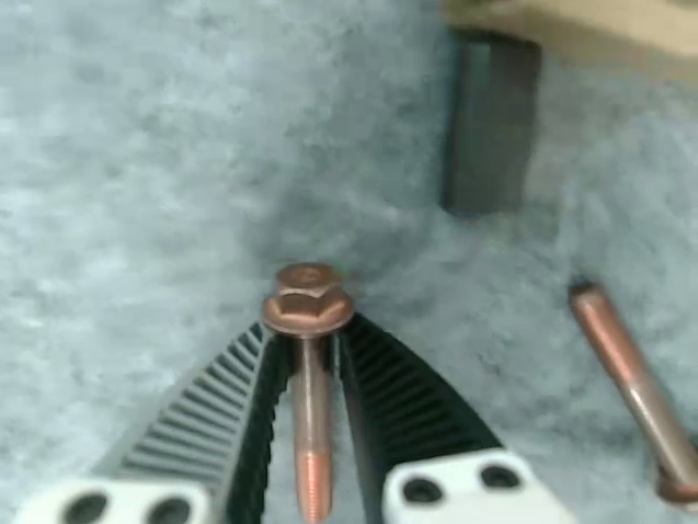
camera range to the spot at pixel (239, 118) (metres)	0.108
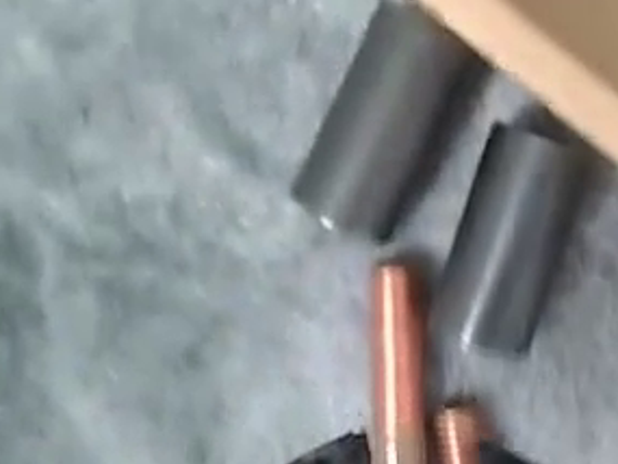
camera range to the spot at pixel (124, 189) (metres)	0.178
